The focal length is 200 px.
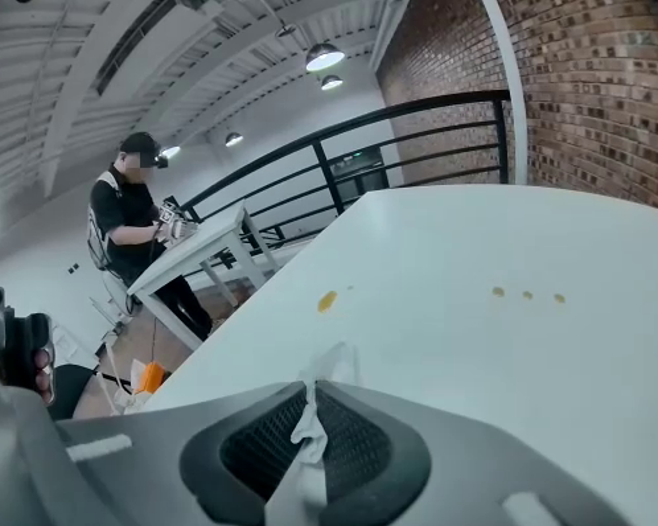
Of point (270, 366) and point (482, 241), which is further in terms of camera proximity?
point (482, 241)

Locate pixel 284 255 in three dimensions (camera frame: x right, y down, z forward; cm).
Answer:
(-41.2, -7.2, 182.3)

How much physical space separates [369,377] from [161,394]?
204mm

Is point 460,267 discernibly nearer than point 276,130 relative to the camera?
Yes

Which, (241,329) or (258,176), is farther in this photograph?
(258,176)

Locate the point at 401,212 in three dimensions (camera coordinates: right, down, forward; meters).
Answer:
(0.100, -0.071, 0.267)

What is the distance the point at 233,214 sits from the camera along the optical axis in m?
0.873

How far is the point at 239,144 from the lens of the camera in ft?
17.287

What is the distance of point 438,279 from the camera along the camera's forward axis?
0.487 ft

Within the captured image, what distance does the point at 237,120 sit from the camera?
4.827 m

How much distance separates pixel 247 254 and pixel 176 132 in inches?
204.50

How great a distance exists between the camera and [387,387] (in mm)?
96

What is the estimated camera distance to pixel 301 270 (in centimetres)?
23.3

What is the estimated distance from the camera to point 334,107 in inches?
188.33

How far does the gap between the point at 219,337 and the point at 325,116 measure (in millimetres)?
6299

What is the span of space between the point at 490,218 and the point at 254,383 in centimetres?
27.7

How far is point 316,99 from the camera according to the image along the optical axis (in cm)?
463.9
